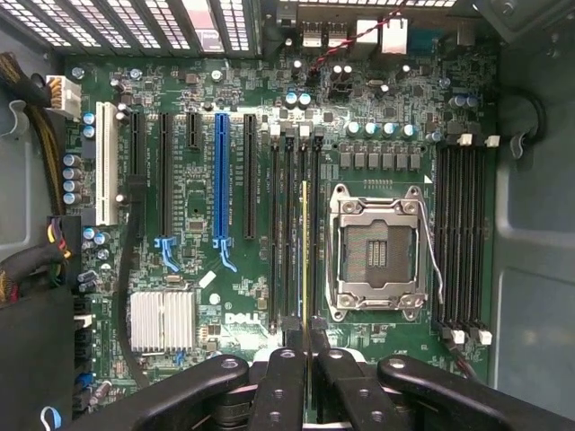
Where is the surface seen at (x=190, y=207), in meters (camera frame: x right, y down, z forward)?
(-0.071, -0.009, 0.263)

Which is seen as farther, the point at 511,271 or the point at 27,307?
the point at 511,271

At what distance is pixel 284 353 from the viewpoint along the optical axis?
4.40 inches

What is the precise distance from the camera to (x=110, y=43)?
239 millimetres

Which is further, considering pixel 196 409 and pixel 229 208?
pixel 229 208

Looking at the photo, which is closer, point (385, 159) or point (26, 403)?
point (26, 403)

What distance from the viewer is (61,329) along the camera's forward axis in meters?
0.225

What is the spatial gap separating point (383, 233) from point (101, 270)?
0.212m

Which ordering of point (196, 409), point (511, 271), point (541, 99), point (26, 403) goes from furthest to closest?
point (511, 271) > point (541, 99) > point (26, 403) > point (196, 409)

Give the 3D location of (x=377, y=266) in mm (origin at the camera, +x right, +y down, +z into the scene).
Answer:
(69, 35, 266)

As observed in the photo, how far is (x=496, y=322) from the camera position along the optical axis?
0.267 metres

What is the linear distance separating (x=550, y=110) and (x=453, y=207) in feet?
0.280

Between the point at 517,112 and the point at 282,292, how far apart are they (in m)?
0.213

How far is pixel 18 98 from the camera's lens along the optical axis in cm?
20.5

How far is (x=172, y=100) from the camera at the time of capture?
260 mm

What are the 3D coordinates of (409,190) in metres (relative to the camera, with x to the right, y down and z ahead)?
(0.093, -0.022, 0.266)

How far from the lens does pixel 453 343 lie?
25.2 cm

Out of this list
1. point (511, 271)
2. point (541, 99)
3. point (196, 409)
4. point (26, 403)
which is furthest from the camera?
point (511, 271)

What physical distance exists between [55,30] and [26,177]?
3.77 inches

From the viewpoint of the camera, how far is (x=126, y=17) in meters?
0.206

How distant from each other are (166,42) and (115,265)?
0.162 meters

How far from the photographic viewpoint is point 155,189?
0.856 feet

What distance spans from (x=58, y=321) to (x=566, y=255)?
31.4 centimetres
